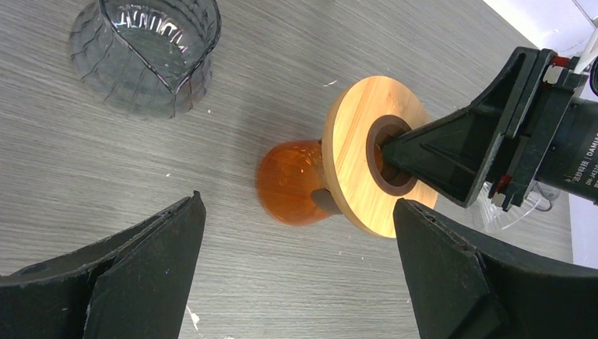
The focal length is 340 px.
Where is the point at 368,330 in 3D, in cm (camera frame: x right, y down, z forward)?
(8.2, 18.8, 39.4)

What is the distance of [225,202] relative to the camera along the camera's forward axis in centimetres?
32.6

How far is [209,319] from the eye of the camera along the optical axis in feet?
0.99

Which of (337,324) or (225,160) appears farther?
(337,324)

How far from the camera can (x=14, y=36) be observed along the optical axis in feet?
0.84

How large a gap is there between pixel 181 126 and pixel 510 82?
0.861 feet

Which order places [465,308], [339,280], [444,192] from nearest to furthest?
[465,308]
[444,192]
[339,280]

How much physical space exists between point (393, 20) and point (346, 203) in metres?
0.39

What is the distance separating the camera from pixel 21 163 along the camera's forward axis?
249 mm

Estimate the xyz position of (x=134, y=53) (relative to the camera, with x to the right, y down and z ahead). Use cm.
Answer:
(-10.2, -7.2, 20.8)

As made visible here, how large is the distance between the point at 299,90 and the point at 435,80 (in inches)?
10.48

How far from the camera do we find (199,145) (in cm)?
32.0

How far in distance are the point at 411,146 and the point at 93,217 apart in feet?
0.83

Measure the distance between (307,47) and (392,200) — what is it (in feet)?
0.79

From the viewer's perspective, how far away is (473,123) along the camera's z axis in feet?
0.69

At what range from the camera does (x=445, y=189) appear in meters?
0.23

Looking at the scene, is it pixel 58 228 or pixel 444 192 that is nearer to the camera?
pixel 444 192

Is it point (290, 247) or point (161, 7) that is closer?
point (161, 7)

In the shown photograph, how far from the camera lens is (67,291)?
0.06 m

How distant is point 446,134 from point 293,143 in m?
0.16

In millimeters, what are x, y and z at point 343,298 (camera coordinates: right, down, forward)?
(51, 146, 381)

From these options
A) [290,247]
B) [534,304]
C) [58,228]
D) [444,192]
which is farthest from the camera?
[290,247]

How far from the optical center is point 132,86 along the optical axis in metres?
0.24
